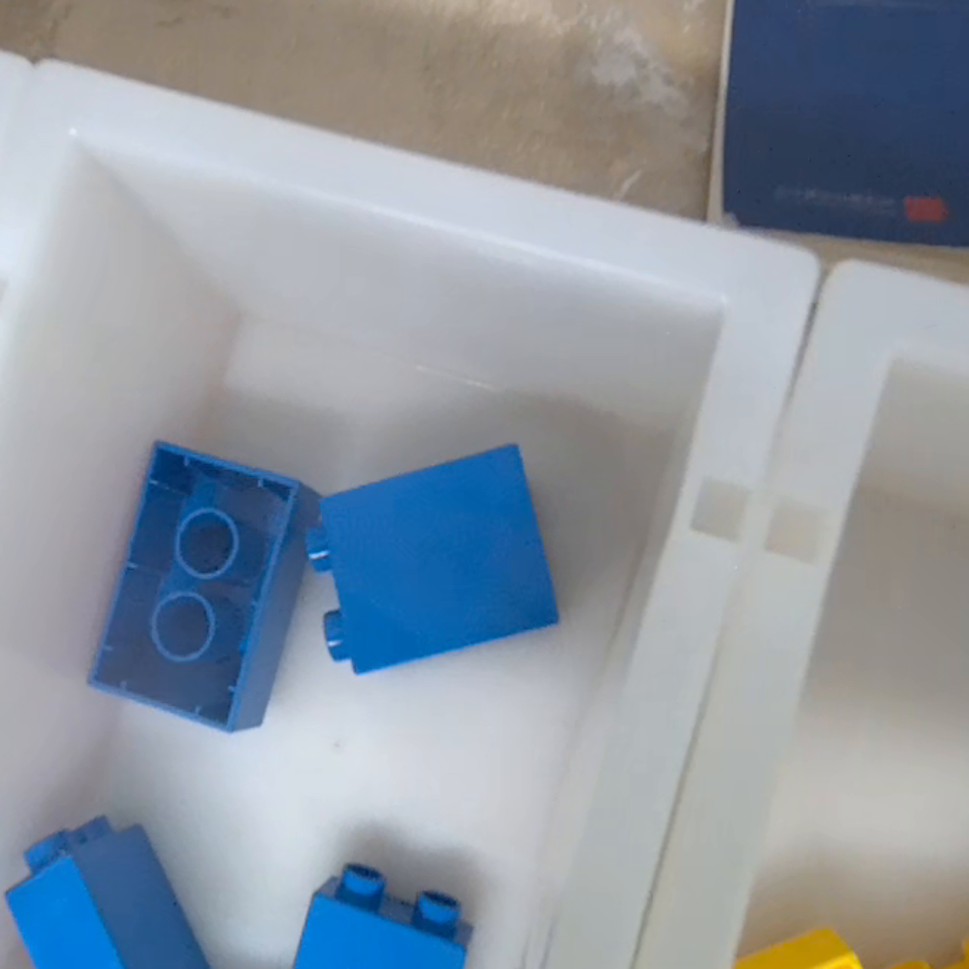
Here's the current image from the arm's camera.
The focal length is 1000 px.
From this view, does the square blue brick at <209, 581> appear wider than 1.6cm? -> yes
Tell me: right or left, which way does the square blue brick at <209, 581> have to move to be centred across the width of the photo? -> right
